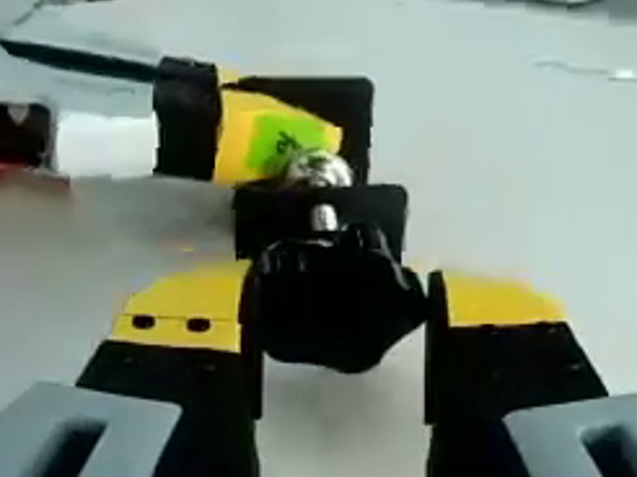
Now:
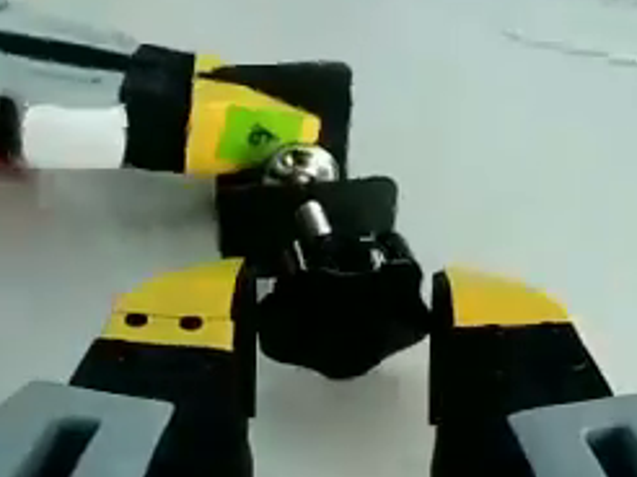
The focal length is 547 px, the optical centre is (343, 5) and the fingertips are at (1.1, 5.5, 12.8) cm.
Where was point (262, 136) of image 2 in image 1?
[288, 144]
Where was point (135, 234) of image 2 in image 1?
[150, 240]
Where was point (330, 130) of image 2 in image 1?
[352, 140]
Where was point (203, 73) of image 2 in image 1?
[229, 84]
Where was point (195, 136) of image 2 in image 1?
[225, 144]
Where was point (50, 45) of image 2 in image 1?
[72, 55]
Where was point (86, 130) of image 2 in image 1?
[121, 138]
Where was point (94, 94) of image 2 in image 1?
[128, 103]
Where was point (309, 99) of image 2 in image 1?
[330, 111]
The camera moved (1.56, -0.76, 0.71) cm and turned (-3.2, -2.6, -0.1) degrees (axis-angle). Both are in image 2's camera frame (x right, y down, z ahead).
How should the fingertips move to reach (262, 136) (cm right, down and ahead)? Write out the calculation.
In image 1: (288, 144)
Lens distortion: small
Corrected for the turn = (288, 144) rotated by (3.2, 2.6, 0.1) degrees = (313, 111)
Disparity in x = 313 - 262 = 51 px
Pixels from centre = 313 - 343 = -30 px
Depth = (focal length * move right - pixels from centre * move ahead) / disparity = (547 * 1.56 - (-30) * 0.71) / 51 = (853.32 - (-21.3)) / 51 = 874.62 / 51 = 17.1 cm
Right of the camera = (x - centre x) * depth / focal length = (262 - 343) * 17.1 / 547 = -2.5 cm
Down from the camera = (y - centre y) * depth / focal length = (136 - 5) * 17.1 / 547 = 4.1 cm
From the fingertips = (right, down, depth) - fingertips = (-2.5, 4.1, 17.1) - (1.1, 5.5, 12.8) = (-3.6, -1.4, 4.3) cm
Would closing now pinch that exact spot? no
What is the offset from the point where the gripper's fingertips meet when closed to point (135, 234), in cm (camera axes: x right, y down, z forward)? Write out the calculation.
In image 1: (150, 240)
Lens distortion: too large to triangulate
Depth by eye: about 16.0 cm
Right of the camera: about -6.9 cm
Down from the camera: about 7.6 cm
From the fingertips = (right, down, depth) - fingertips = (-6.9, 7.6, 16.0) - (1.1, 5.5, 12.8) = (-8.0, 2.1, 3.2) cm
Would closing now pinch that exact spot? no
